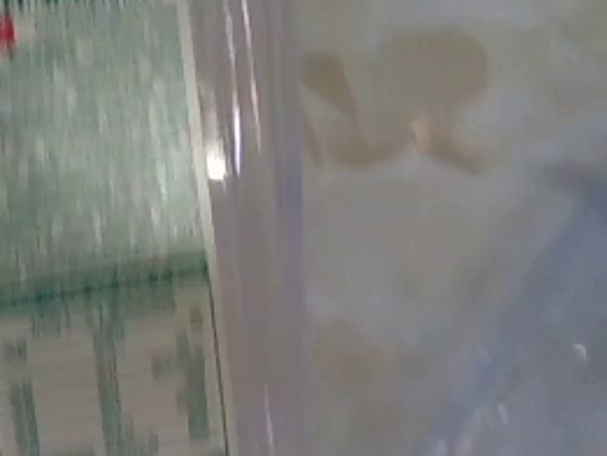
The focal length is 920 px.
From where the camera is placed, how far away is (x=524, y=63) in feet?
0.625

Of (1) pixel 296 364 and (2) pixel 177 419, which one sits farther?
(1) pixel 296 364

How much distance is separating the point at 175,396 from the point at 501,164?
106 mm

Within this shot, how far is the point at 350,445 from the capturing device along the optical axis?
19.6 centimetres

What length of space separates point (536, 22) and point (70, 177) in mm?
119

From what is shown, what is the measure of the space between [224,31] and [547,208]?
116 millimetres

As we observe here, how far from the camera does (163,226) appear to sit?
0.103 m

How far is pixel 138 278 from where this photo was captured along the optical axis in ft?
0.339

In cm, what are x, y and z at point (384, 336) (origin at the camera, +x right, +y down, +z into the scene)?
(1.6, 2.2, 19.3)

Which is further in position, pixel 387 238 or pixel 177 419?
pixel 387 238

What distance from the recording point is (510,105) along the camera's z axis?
192mm

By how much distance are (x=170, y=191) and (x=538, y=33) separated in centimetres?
11.0

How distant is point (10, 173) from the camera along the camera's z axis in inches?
3.73

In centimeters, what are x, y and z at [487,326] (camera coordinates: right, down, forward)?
(3.8, 2.1, 20.3)

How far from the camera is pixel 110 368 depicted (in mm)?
104

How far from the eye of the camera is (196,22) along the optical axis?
0.329ft
